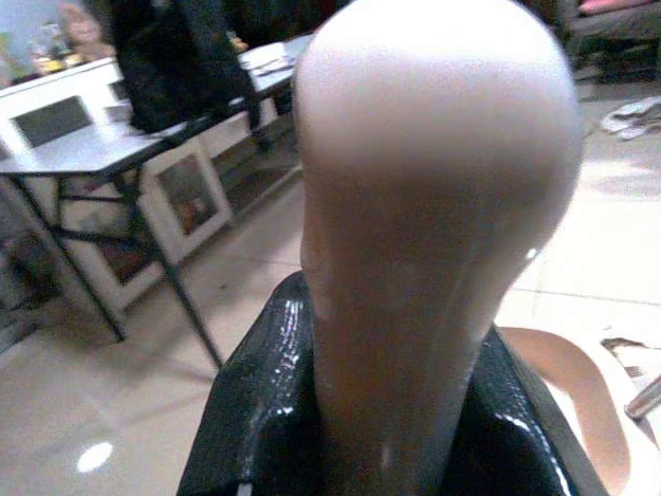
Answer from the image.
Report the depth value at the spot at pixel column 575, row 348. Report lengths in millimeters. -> 479 millimeters
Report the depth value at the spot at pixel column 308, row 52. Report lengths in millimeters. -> 55 millimeters
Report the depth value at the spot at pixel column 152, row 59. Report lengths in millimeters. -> 910 millimeters
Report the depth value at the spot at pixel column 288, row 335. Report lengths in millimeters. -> 62 millimeters
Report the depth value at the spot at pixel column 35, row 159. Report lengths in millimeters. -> 1070 millimeters
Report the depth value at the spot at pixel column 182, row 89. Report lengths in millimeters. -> 942 millimeters
